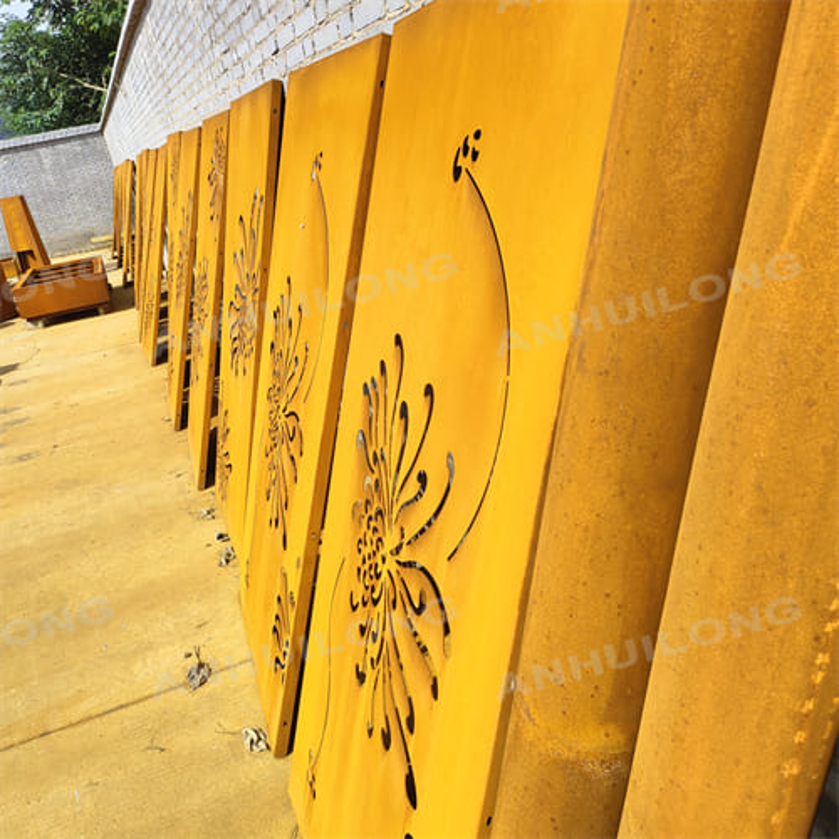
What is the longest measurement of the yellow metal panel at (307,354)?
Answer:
172cm.
